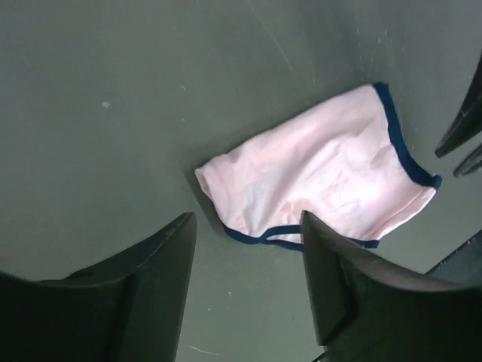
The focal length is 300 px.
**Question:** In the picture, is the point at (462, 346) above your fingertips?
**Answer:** no

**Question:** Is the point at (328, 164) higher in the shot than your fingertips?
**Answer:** yes

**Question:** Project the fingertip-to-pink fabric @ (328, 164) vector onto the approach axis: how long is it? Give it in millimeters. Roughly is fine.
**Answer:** 112

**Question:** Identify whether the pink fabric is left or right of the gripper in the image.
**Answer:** right

